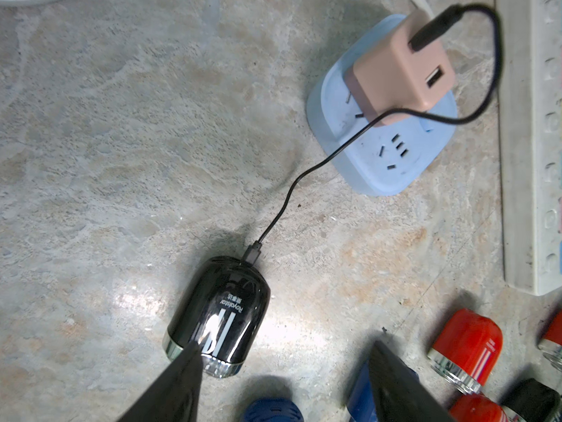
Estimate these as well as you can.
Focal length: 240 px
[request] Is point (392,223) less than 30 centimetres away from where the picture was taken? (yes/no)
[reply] yes
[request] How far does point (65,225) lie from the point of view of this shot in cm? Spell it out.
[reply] fifteen centimetres
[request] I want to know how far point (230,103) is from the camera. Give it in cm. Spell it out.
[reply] seventeen centimetres
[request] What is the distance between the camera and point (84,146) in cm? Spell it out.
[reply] fifteen centimetres
